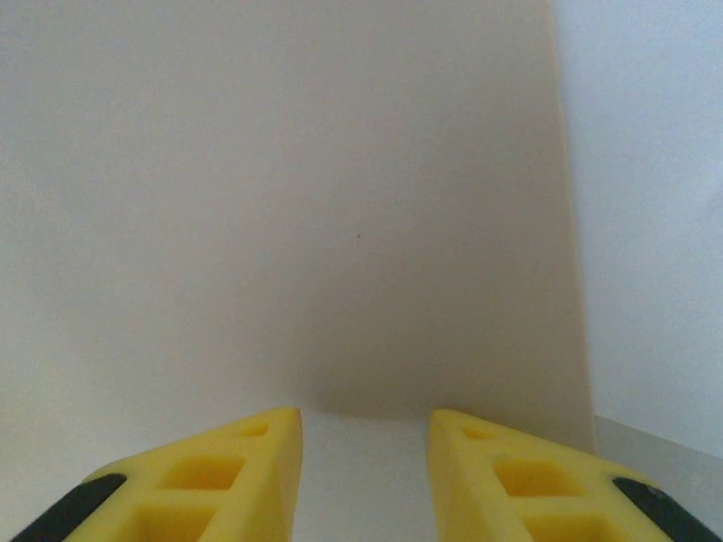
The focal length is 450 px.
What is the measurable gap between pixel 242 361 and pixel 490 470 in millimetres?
62

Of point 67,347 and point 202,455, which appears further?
point 67,347

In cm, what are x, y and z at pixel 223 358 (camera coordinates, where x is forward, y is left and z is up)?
(10.7, 3.3, -2.1)

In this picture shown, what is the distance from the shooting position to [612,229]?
0.08m

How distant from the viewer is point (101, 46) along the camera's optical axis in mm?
96

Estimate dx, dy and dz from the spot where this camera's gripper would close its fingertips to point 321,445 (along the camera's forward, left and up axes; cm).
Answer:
(1.1, 1.0, -0.8)

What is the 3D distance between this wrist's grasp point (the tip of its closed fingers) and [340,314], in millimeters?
25

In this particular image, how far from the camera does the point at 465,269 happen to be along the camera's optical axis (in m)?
0.09

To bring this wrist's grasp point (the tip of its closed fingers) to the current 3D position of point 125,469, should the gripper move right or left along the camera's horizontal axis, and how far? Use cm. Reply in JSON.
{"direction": "left", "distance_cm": 3.6}

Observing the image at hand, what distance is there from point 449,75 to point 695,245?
5.0 centimetres

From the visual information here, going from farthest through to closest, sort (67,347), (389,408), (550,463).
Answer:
1. (67,347)
2. (389,408)
3. (550,463)

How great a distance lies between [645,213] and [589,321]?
0.068 ft

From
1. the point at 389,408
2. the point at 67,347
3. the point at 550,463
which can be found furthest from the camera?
the point at 67,347

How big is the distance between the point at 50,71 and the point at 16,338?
76 millimetres

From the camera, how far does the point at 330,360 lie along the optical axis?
9.8cm

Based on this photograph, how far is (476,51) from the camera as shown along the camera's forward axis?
0.247 feet

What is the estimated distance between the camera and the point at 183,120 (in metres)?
0.10

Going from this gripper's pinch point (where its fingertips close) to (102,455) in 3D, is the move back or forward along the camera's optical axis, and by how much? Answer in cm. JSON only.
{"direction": "forward", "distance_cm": 3.5}

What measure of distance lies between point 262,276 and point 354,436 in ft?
0.14

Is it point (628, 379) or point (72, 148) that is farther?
point (72, 148)

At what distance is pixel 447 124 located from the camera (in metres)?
0.08

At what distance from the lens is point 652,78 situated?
69 millimetres

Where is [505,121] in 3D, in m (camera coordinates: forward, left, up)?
(0.076, -0.025, 0.026)

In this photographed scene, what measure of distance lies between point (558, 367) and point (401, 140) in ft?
0.17

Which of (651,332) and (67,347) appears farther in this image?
(67,347)

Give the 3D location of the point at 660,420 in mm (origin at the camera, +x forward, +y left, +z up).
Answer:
(81, -55, -27)

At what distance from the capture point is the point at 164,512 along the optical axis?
0.191ft
